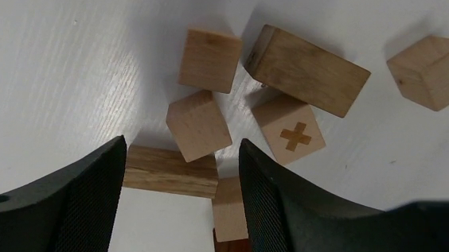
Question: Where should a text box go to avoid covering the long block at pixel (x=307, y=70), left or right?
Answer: left

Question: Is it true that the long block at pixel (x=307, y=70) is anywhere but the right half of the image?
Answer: no

